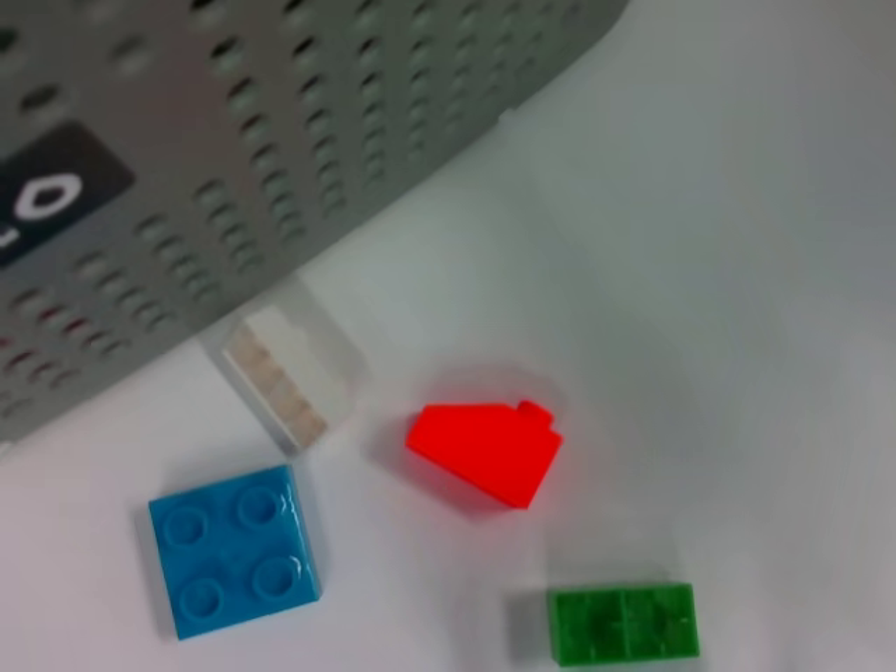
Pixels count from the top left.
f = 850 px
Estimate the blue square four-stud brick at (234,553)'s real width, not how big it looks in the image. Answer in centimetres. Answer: 3.1 cm.
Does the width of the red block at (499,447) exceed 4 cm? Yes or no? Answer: No.
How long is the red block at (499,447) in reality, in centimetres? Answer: 2.9 cm.
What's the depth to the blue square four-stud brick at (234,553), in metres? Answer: 0.187 m.
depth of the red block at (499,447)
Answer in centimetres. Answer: 19.0 cm.
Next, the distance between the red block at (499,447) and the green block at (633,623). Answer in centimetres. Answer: 4.9 cm.
